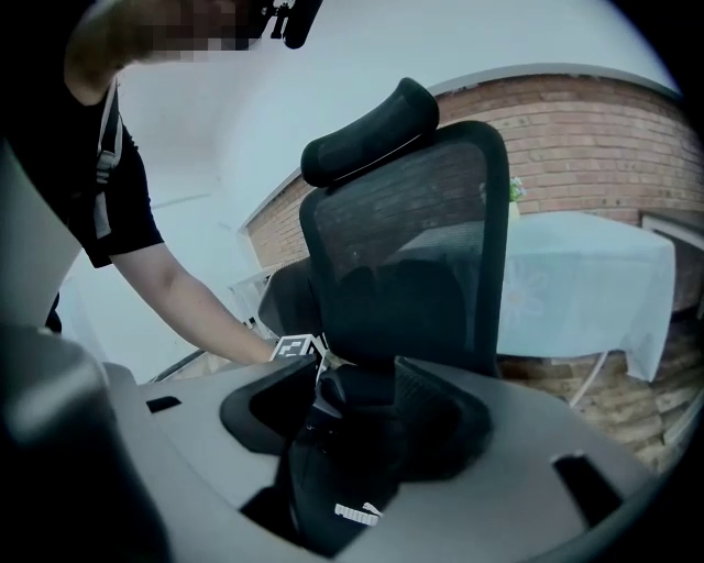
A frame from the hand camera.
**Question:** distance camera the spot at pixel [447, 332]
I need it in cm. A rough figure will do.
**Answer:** ~27 centimeters

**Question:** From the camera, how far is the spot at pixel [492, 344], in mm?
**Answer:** ~229 millimeters

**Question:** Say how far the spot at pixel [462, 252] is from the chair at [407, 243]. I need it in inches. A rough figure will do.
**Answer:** ~4 inches

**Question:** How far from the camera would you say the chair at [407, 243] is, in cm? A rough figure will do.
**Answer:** ~30 centimeters

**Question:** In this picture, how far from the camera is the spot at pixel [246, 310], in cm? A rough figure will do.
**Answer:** ~170 centimeters

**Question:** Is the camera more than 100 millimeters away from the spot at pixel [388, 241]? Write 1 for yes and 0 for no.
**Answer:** 1

